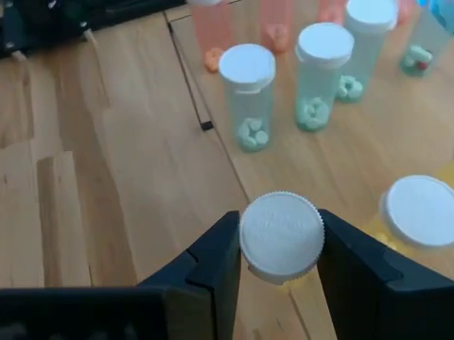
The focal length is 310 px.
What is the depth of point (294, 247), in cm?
8.5
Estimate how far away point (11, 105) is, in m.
0.42
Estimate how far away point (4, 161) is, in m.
0.38
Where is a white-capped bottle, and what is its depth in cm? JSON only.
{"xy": [280, 235], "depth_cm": 8.6}
